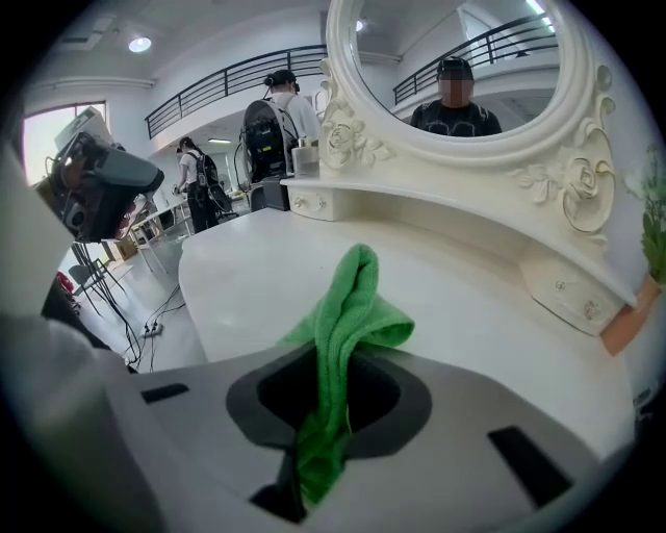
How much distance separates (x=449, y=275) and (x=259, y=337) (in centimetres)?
24.1

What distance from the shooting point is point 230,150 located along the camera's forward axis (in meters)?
3.540

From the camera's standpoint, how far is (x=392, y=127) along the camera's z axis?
240 mm

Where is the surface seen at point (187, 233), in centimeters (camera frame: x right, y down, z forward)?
(-293.1, -61.6, 251.9)

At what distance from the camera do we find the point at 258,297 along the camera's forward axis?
17.3cm

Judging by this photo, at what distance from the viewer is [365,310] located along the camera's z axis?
95 mm

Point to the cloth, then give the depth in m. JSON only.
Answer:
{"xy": [344, 333], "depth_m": 0.089}

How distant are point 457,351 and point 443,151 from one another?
0.304m

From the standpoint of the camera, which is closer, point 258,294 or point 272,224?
point 258,294

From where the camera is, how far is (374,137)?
0.941 ft

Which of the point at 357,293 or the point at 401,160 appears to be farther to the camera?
the point at 401,160

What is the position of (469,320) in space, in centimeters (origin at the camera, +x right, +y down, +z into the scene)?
(14.5, 5.9, 12.8)

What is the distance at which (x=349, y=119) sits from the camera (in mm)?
295

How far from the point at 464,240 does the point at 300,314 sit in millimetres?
328

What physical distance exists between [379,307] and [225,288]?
0.632 feet

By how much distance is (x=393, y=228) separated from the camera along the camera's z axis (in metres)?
0.309

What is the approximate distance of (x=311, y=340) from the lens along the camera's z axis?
92mm

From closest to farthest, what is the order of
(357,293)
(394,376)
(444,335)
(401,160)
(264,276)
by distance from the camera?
1. (394,376)
2. (357,293)
3. (444,335)
4. (264,276)
5. (401,160)
